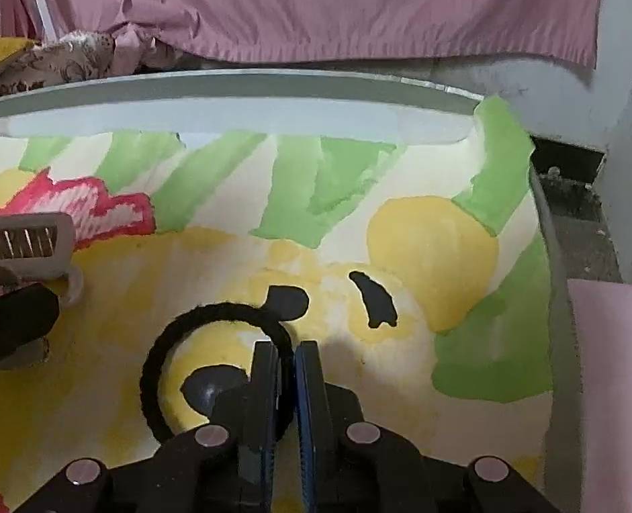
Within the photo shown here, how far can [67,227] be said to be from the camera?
0.483 feet

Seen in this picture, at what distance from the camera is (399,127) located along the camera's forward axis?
0.191m

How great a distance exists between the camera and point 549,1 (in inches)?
29.31

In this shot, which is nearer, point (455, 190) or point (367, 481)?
point (367, 481)

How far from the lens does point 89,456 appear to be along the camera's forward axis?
11.3cm

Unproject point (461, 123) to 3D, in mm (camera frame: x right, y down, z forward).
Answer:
(70, -62, 181)

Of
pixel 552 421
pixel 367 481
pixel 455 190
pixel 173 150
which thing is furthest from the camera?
pixel 173 150

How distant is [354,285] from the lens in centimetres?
15.2

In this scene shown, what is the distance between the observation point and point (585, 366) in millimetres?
129

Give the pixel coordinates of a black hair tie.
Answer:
(163, 350)

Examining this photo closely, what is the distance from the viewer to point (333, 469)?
72mm

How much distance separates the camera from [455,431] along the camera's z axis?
0.116 metres

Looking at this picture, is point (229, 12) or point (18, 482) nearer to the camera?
point (18, 482)

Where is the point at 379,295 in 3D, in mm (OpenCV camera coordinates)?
(23, 14, 149)

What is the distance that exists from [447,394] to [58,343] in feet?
0.475

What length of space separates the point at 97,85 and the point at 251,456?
219mm

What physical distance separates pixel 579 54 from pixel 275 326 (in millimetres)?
1134

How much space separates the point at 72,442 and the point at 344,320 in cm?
10.7
